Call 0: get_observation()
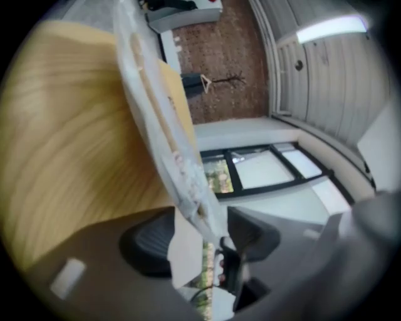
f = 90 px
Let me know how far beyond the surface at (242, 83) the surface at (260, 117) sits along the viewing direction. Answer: about 42cm
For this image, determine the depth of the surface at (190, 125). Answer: about 45cm
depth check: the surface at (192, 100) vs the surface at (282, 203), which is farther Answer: the surface at (192, 100)
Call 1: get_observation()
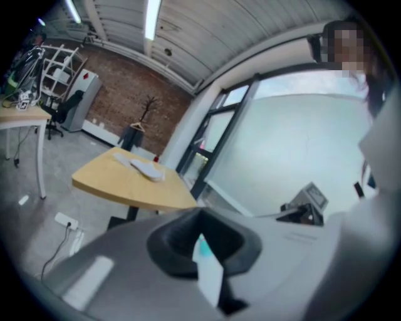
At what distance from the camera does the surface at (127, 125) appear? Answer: about 215cm
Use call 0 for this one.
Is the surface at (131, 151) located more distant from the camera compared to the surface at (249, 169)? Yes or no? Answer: no
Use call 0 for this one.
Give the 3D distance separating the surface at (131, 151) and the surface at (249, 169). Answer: about 152cm
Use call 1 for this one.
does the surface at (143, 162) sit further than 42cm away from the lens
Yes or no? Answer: yes
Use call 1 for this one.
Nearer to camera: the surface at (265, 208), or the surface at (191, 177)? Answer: the surface at (265, 208)
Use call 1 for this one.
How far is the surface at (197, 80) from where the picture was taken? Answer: about 231cm
